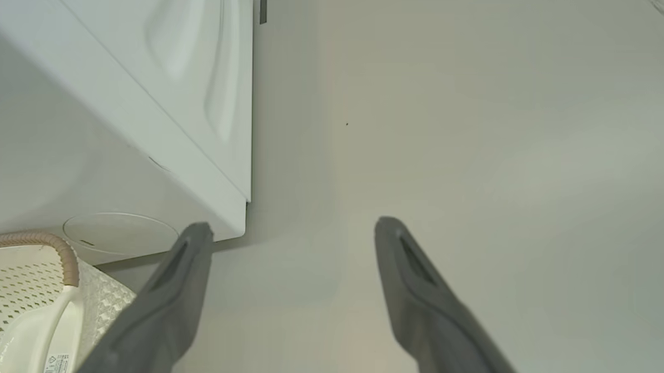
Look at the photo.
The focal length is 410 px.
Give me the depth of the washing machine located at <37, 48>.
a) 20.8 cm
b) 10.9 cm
a
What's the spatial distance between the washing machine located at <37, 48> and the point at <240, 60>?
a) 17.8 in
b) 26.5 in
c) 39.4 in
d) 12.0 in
d
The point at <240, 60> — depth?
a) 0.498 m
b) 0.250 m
a
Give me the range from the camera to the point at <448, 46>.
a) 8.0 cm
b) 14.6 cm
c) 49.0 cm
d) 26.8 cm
c
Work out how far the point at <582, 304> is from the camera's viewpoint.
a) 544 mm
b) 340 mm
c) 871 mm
b
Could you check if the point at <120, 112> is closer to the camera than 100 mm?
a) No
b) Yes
a
